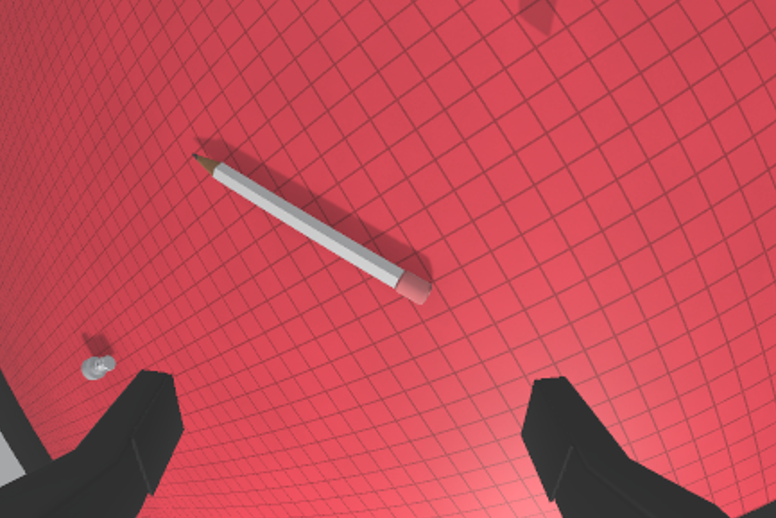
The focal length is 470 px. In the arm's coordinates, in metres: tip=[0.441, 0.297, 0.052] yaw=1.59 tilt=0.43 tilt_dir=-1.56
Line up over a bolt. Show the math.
Bolt: pixel (99, 366)
Going straight down, the gripper lands at: (447, 286)
Gap right in the image ~ -0.209 m
Gap up in the image ~ -0.100 m
Image right, in the arm's axes = (cos(yaw), sin(yaw)) = (cos(1.59), sin(1.59)) = (-0.019, 1.000)
Image up, in the arm's axes = (-sin(yaw), cos(yaw)) = (-1.000, -0.019)
Move = gap right * image right + gap up * image up = -0.209 * (-0.019, 1.000) + (-0.100) * (-1.000, -0.019) = (0.104, -0.207) m
Goal = tip + move = (0.441, 0.297) + (0.104, -0.207) = (0.545, 0.090) m
Distance to move = sqrt(0.104**2 + (-0.207)**2) = 0.232 m
Lined up to begin with (within 0.02 m)? 0.232 >= 0.02, so no
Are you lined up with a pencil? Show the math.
Pencil: pixel (319, 232)
Going straight down, the gripper lands at: (447, 286)
Gap right in the image ~ -0.046 m
Gap up in the image ~ 0.015 m
Image right, in the arm's axes = (cos(yaw), sin(yaw)) = (cos(1.59), sin(1.59)) = (-0.019, 1.000)
Image up, in the arm's axes = (-sin(yaw), cos(yaw)) = (-1.000, -0.019)
Move = gap right * image right + gap up * image up = -0.046 * (-0.019, 1.000) + 0.015 * (-1.000, -0.019) = (-0.014, -0.046) m
Goal = tip + move = (0.441, 0.297) + (-0.014, -0.046) = (0.427, 0.251) m
Distance to move = sqrt((-0.014)**2 + (-0.046)**2) = 0.048 m
Lined up (within 0.02 m)? 0.048 >= 0.02, so no
